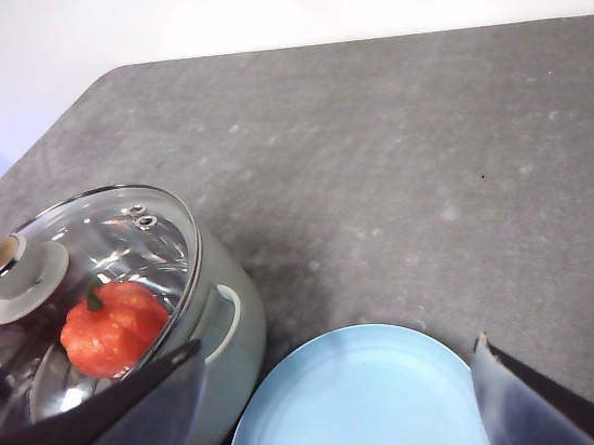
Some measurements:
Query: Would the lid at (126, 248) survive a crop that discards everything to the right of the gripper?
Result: yes
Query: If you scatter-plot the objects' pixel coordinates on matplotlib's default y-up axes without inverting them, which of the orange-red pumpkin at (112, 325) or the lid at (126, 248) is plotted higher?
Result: the orange-red pumpkin
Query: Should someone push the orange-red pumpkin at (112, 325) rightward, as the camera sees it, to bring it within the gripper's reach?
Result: yes
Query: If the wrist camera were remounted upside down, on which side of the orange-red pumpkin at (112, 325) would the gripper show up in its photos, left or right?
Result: left
